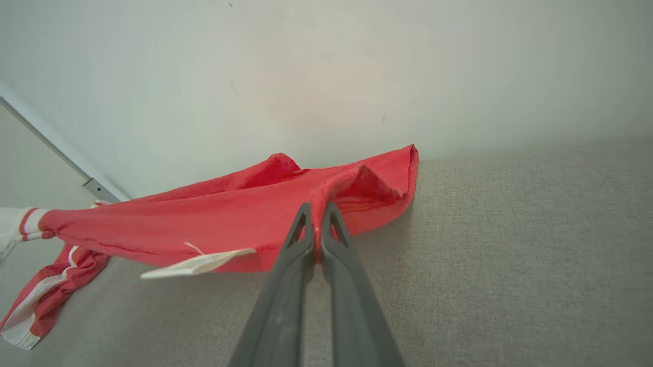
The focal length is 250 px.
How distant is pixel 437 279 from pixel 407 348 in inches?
2.11

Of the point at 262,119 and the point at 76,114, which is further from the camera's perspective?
the point at 76,114

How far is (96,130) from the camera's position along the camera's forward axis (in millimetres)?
744

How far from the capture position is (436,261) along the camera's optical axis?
0.20 meters

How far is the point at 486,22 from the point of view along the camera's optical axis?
0.31 meters

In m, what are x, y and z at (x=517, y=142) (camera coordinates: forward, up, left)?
(0.391, 0.060, -0.303)

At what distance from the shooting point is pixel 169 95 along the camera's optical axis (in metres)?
0.56

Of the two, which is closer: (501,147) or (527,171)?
(527,171)

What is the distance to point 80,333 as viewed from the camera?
1.007 ft

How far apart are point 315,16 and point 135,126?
1.936 ft

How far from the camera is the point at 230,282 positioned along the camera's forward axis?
0.26 m

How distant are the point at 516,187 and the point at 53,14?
0.89 metres

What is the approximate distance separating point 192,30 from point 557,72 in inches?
22.18

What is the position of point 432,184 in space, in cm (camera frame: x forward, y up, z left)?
(27.0, -0.4, -11.5)

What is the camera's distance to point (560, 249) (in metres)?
0.17

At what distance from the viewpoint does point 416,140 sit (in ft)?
1.45

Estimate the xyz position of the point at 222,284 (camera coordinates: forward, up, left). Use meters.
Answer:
(0.260, -0.108, 0.108)

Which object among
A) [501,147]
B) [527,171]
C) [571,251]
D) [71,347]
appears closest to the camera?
[571,251]

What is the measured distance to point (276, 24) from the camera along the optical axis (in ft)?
1.26

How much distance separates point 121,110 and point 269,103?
0.46 metres

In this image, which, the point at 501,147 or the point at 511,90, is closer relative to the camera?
the point at 511,90

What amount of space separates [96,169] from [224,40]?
2.790ft

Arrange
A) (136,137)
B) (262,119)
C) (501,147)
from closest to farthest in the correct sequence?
(501,147) < (262,119) < (136,137)
